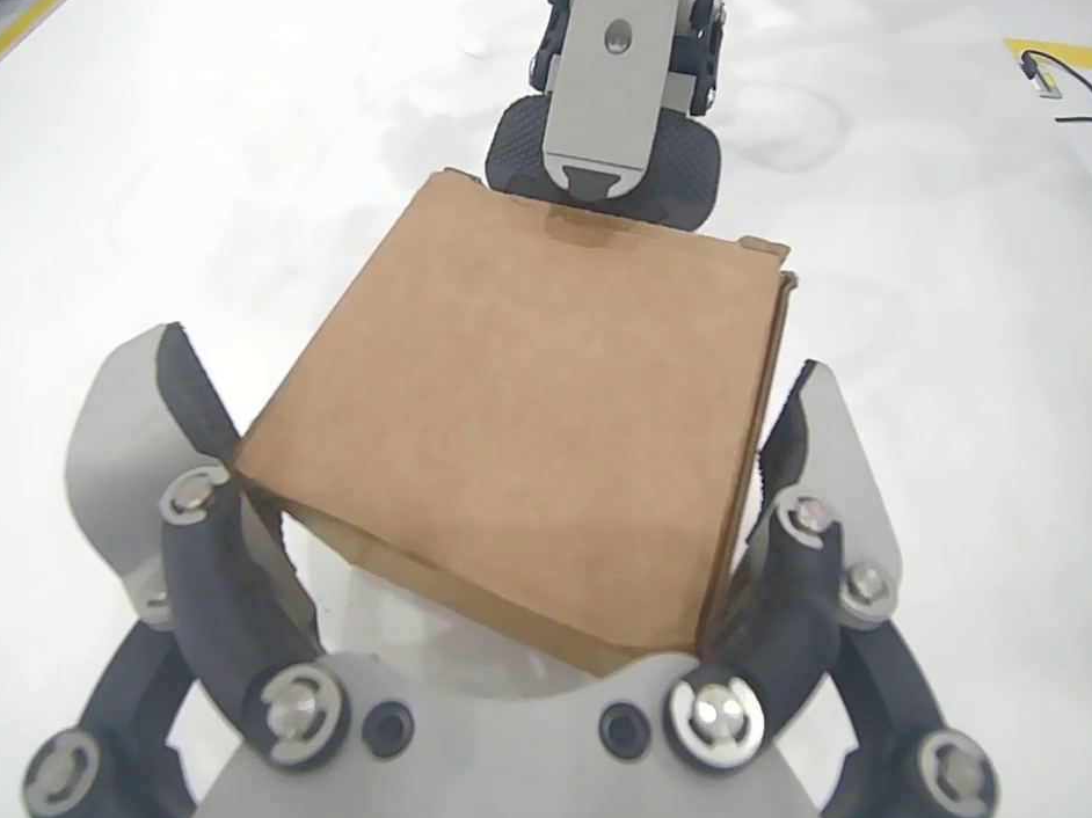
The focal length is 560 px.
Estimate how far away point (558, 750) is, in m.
0.057
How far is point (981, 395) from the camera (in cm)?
18.3
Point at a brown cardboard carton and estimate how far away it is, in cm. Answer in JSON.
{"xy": [519, 421], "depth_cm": 9.9}
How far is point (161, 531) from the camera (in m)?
0.074
